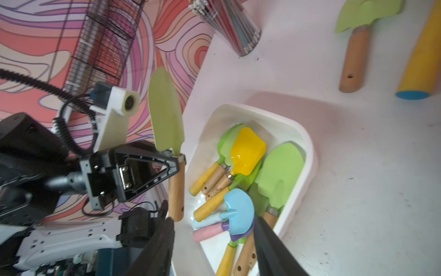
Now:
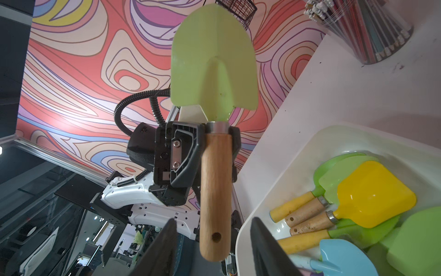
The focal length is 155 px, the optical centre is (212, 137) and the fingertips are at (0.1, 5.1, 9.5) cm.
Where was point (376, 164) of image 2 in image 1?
[247, 128]
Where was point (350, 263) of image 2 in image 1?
[241, 203]
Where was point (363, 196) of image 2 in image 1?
[244, 154]
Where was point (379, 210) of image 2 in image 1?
[252, 160]
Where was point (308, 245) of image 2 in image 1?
[217, 203]
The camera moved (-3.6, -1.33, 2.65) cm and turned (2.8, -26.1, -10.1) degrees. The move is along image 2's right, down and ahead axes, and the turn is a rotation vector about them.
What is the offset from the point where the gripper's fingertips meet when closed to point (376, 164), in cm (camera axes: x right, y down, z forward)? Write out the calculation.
Same point in image 1: (247, 128)
Lens distortion: small
Corrected for the turn = (247, 128) rotated by (-2.8, 26.1, 10.1) degrees = (337, 150)
Parallax in x = 337 - 376 = -39 px
Pixels from centre = 337 - 212 = 125 px
Depth = (focal length * move right - pixels from centre * move ahead) / parallax = (155 * (-3.6) - 125 * 2.65) / (-39) = (-558 - 331.25) / (-39) = -889.25 / (-39) = 22.8 cm
Right of the camera ~ 24.3 cm
Down from the camera ~ 3.6 cm
From the fingertips = (right, down, depth) - fingertips = (24.3, 3.6, 22.8) - (0.1, 5.1, 9.5) = (24.2, -1.5, 13.3) cm
Between the fingers? no
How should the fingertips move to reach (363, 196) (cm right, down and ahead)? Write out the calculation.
Same point in image 1: (244, 154)
Lens distortion: small
Corrected for the turn = (244, 154) rotated by (-2.8, 26.1, 10.1) degrees = (327, 181)
Parallax in x = 327 - 363 = -36 px
Pixels from centre = 327 - 212 = 115 px
Depth = (focal length * move right - pixels from centre * move ahead) / parallax = (155 * (-3.6) - 115 * 2.65) / (-36) = (-558 - 304.75) / (-36) = -862.75 / (-36) = 24.0 cm
Right of the camera ~ 23.5 cm
Down from the camera ~ 8.5 cm
From the fingertips = (right, down, depth) - fingertips = (23.5, 8.5, 24.0) - (0.1, 5.1, 9.5) = (23.4, 3.4, 14.5) cm
Between the fingers? no
